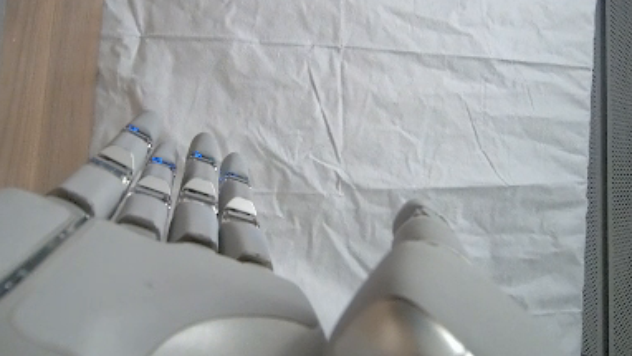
What's the 3D distance pixel column 624, row 186 to pixel column 349, row 156 in inches? ~48.1in.
depth of pixel column 576, row 5 relative to pixel column 349, row 156, how much more
Give it in inches. ~5.7in.
how far is pixel column 576, row 5 from pixel column 326, row 187 in real life
Give it in inches. ~21.7in.
